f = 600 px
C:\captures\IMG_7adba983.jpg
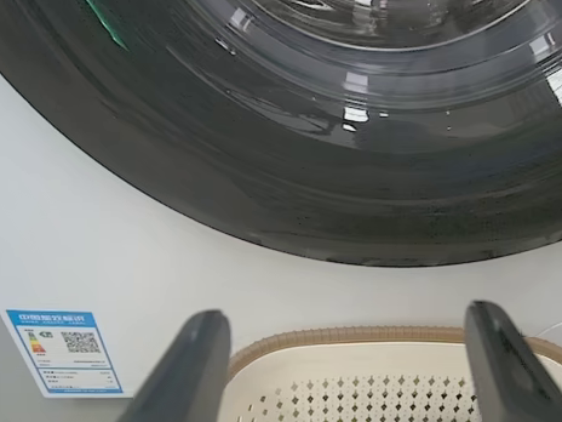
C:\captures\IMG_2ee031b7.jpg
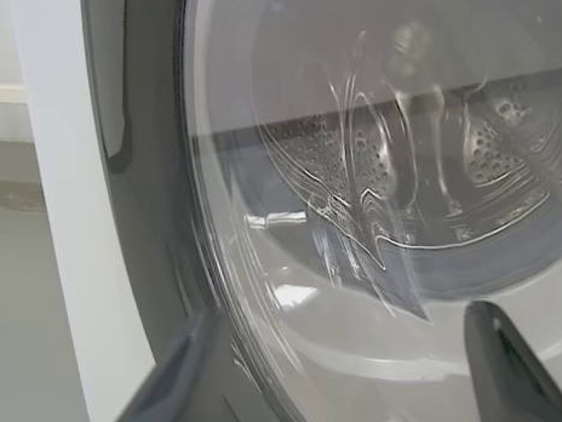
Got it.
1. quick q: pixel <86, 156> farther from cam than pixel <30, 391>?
No.
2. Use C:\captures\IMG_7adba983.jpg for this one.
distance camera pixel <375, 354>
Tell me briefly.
Close to 0.447 m.
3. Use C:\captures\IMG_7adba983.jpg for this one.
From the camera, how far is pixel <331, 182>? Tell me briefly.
It's 0.350 m away.
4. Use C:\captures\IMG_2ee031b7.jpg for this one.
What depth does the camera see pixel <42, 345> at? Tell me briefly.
It's roughly 0.900 m from the lens.
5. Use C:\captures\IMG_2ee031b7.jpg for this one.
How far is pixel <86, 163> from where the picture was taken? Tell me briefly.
That's 0.456 m.
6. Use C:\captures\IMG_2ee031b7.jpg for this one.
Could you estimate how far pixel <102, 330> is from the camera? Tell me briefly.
Around 0.518 m.
